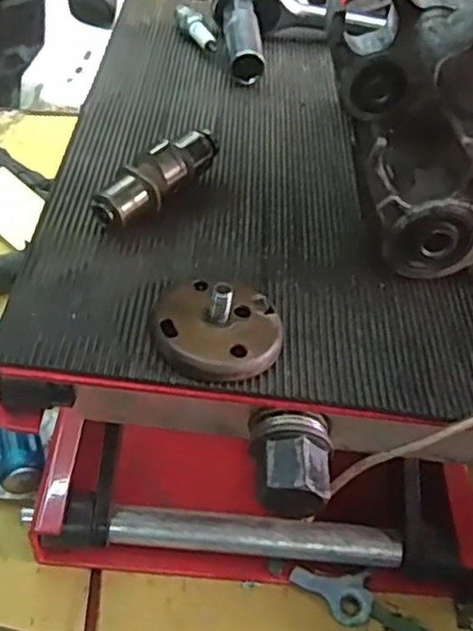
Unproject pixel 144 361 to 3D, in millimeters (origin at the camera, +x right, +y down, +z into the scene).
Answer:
(-34, 17, 246)

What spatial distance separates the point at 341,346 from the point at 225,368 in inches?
2.02

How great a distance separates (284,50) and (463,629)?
0.355 m

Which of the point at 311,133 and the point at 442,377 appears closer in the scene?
the point at 442,377

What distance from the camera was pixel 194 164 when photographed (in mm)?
309

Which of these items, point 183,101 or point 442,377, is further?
point 183,101

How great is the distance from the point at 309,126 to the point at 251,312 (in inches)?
6.59

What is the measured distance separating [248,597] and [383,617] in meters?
0.069

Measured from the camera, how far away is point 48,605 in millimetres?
338

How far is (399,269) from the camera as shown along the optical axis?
0.962ft

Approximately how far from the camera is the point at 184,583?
0.353 meters

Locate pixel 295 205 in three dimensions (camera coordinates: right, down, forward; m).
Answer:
(0.028, -0.054, 0.331)

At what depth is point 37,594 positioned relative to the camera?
341mm

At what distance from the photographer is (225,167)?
1.123 ft

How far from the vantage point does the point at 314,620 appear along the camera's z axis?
34.6cm

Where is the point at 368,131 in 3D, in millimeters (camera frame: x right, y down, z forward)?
(74, -105, 387)

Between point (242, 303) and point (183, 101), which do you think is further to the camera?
point (183, 101)

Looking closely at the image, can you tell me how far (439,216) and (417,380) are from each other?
2.61 inches

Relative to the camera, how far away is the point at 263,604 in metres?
0.349

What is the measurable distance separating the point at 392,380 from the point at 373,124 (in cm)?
19.0

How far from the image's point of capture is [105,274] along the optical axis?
27.6 cm
